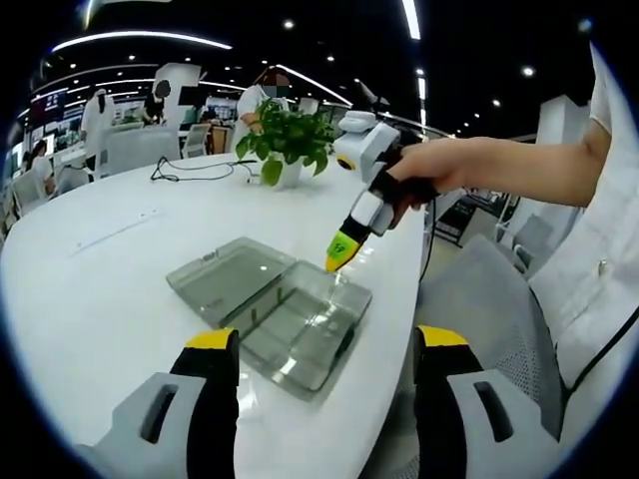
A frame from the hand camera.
How far are pixel (x=189, y=88) and the box at pixel (x=225, y=276) from each other, in cm? 381.7 cm
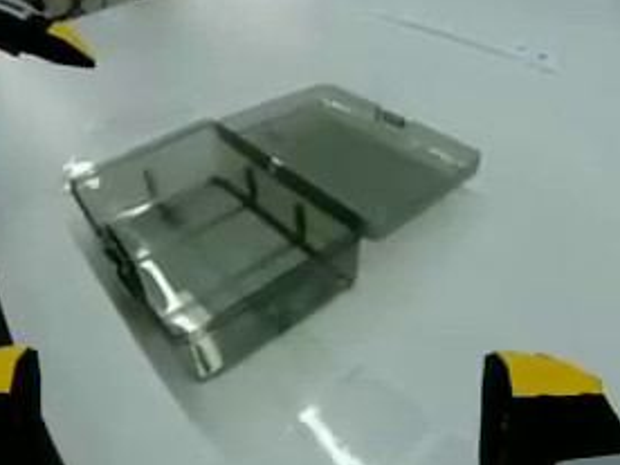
How far are pixel (x=353, y=430) and pixel (x=196, y=21) from each other, in cm? 65.4 cm
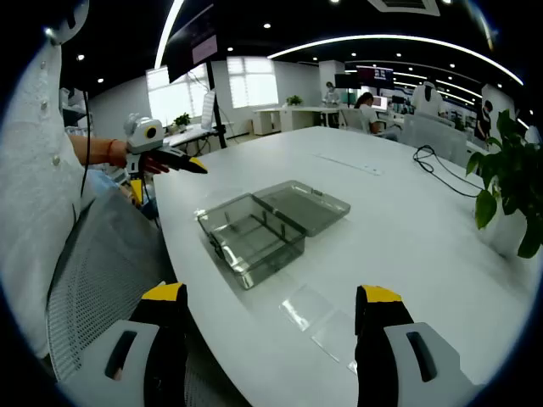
How far are pixel (x=310, y=303) and the box at pixel (x=255, y=233) from each other, in cm? 16.3 cm
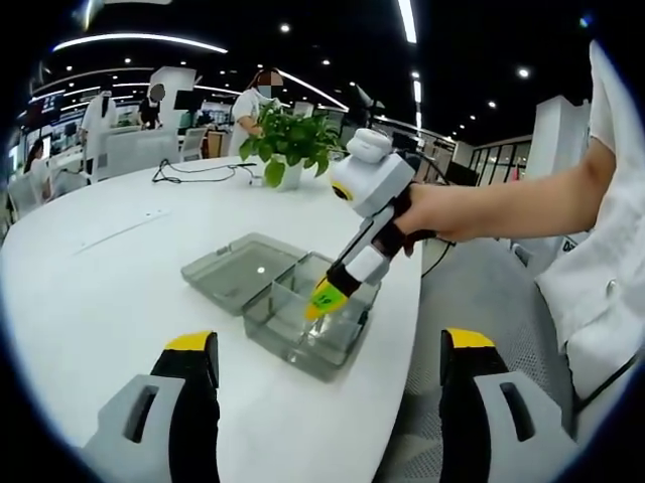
How far are pixel (x=257, y=376) and the box at pixel (x=287, y=347) from each other, in cm? 5.1 cm
